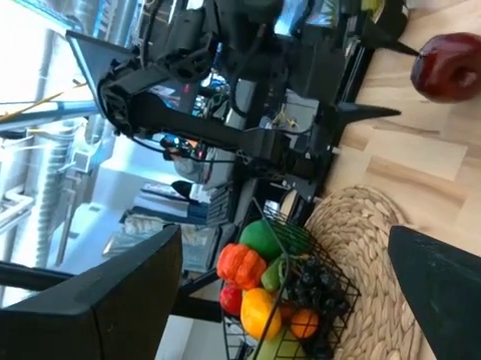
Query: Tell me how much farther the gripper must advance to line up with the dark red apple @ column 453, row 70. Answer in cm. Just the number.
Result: 25.5
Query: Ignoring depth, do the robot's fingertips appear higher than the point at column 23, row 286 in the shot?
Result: yes
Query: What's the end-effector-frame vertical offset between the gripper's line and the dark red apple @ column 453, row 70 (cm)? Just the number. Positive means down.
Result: -4.8
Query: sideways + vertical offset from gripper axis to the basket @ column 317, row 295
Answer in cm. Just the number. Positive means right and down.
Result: (6.3, 22.8)
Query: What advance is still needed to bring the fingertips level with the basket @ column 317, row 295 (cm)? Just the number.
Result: 24.5
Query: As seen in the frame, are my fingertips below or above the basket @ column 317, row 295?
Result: above
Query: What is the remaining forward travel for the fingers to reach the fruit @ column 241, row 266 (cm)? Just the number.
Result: 32.4
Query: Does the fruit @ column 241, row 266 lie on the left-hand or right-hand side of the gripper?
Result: left
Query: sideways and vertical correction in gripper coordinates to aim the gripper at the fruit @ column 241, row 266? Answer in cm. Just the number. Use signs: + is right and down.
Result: (-4.0, 23.8)
